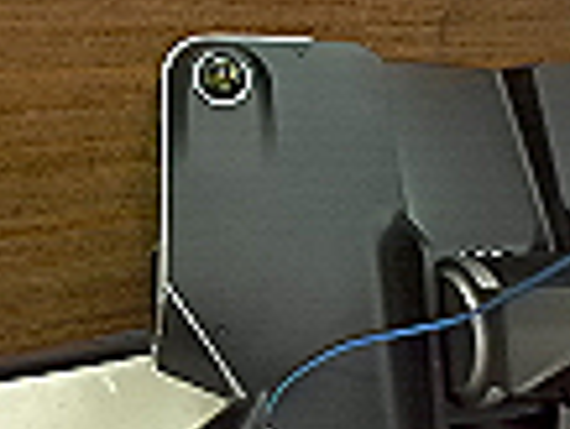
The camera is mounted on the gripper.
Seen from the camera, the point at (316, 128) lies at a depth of 46.3 cm.
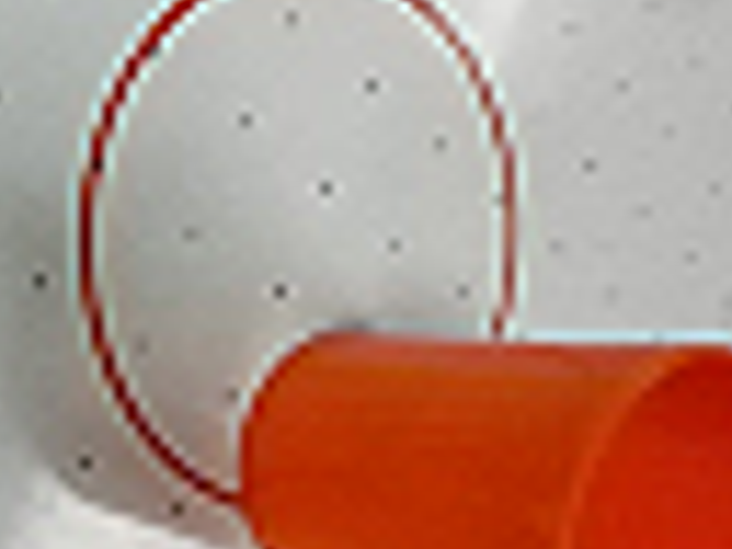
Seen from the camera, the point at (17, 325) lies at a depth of 18.6 cm.
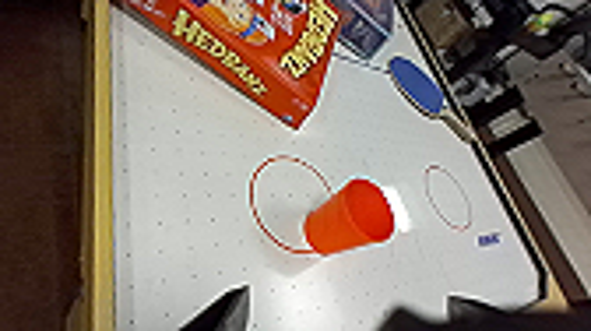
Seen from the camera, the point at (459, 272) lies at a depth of 50.2 cm.
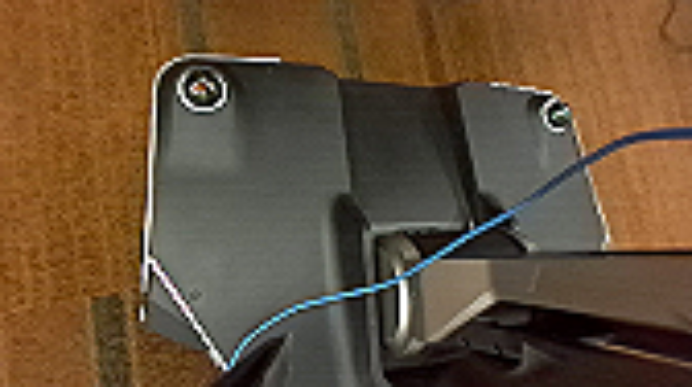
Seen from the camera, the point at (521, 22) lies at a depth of 103.1 cm.
